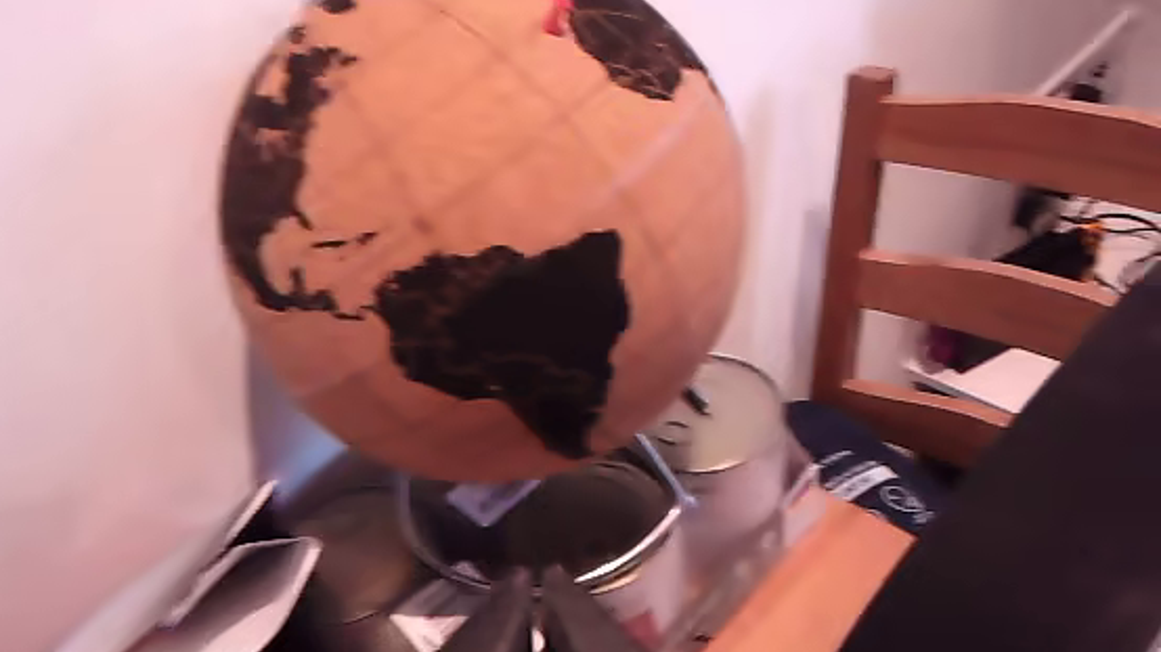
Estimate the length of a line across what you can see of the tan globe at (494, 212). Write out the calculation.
Real span ≈ 21.2 cm
Edges: (223, 212), (742, 212)
Span in the image = 742 − 223 = 519 px
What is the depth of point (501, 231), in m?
0.337
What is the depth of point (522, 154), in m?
0.336
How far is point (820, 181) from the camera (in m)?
0.859
